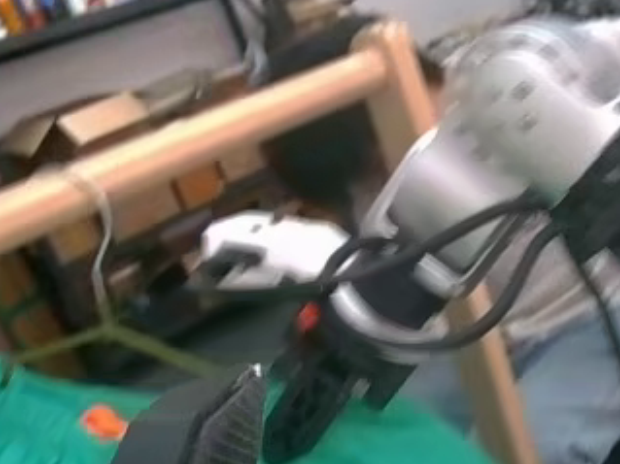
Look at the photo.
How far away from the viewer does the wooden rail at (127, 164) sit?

Approx. 43.8 cm

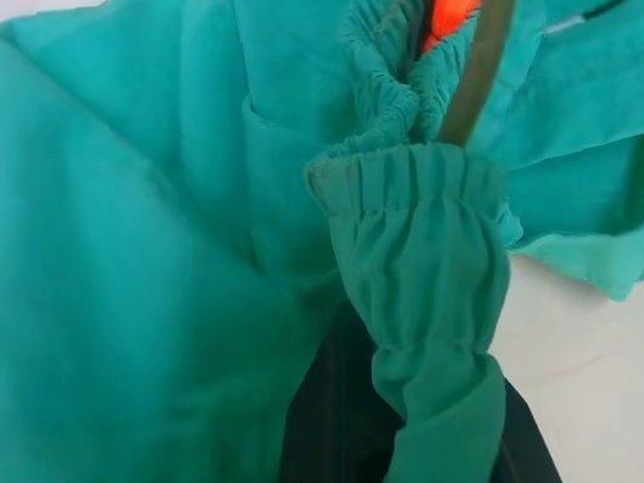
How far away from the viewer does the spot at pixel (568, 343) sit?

Approx. 15.2 cm

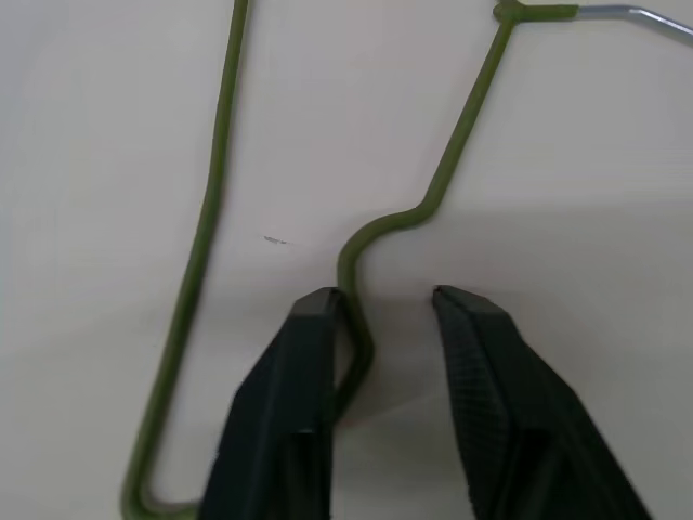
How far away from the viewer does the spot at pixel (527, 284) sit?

Approx. 10.0 cm

